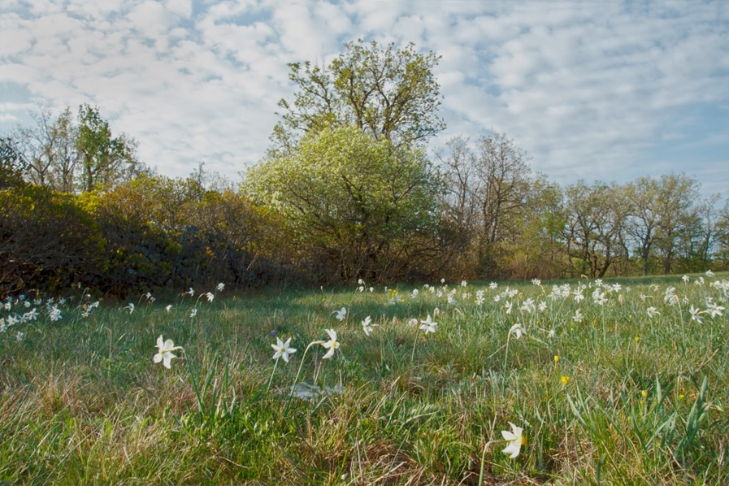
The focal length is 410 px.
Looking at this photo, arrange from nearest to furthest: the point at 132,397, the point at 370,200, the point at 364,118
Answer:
the point at 132,397, the point at 370,200, the point at 364,118

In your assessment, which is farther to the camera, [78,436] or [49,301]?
[49,301]

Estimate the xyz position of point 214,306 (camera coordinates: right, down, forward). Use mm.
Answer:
(-2263, 963, 6171)

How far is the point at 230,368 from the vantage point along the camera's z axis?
2269 millimetres

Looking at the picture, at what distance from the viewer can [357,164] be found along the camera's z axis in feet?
44.3

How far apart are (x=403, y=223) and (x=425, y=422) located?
11.7m

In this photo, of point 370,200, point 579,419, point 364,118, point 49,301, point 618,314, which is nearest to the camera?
point 579,419

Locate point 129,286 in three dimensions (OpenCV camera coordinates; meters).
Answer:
(-4.23, 0.78, 7.34)

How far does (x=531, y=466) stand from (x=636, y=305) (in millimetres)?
3380

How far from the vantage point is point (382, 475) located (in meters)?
1.50

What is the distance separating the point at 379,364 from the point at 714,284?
4.49 metres

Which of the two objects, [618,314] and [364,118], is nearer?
[618,314]

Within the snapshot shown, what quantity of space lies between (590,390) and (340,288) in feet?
28.7

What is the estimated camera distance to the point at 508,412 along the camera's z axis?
6.19 feet

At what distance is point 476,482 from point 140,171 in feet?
117

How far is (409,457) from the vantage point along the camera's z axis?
164 cm

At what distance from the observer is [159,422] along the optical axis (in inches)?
70.2

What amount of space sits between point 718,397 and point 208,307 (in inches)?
219

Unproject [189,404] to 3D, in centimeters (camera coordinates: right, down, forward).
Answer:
(-83, 77, 194)

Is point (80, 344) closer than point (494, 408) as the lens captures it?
No

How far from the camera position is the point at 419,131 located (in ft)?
69.1

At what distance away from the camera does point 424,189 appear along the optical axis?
1440 centimetres

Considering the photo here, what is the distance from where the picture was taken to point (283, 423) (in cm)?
182
